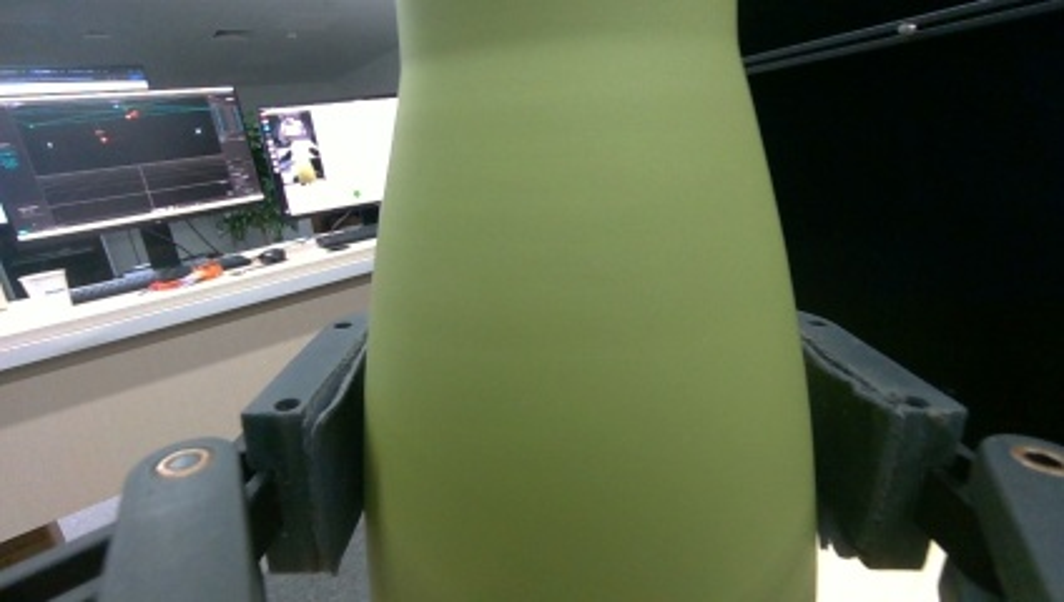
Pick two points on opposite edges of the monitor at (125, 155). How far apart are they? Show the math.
Actual size ≈ 34.9 cm
Endpoints: (117, 93), (135, 224)
Size in pixels = √((135 - 117)² + (224 - 93)²) = 132 px
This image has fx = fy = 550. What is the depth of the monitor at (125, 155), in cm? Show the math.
Distance = focal length · actual size / size in pixels = 550 · 34.9 / 132 = 145.4 cm
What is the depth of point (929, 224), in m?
0.936
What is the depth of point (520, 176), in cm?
6.1
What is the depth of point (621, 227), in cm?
6.0
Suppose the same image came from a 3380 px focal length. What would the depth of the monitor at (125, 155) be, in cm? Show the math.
Distance = focal length · actual size / size in pixels = 3380 · 34.9 / 132 = 893.7 cm
